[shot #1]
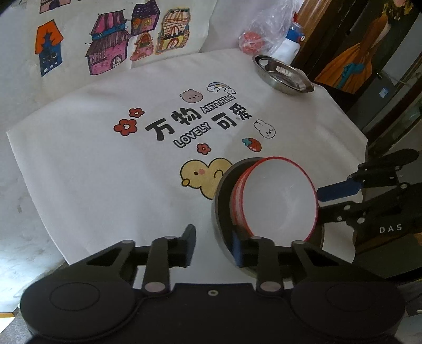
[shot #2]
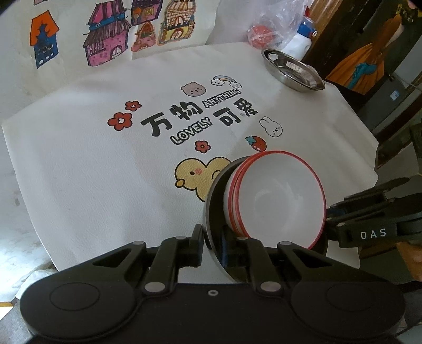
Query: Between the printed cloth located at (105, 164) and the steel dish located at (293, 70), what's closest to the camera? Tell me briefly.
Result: Going with the printed cloth.
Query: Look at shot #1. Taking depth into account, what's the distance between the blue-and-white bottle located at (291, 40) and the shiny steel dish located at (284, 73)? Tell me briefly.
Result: Somewhere around 13.0 centimetres.
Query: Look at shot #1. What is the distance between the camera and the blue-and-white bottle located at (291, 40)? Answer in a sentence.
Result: Its depth is about 44.0 centimetres.
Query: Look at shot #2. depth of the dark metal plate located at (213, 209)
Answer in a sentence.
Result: It's 14.7 centimetres away.
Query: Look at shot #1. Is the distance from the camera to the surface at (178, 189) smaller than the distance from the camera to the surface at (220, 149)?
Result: Yes.
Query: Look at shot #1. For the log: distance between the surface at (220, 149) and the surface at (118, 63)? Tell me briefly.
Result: Just about 24.2 centimetres.
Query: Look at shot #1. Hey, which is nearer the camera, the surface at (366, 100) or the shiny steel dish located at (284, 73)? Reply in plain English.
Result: The shiny steel dish located at (284, 73), by the look of it.
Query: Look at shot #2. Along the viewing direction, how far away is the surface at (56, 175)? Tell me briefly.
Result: About 16.2 centimetres from the camera.
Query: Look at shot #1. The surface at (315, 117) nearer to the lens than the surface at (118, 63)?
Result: No.
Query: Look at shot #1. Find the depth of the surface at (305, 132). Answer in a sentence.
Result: It's about 36.1 centimetres away.
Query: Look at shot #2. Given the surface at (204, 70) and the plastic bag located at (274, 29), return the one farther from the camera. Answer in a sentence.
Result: It would be the plastic bag located at (274, 29).
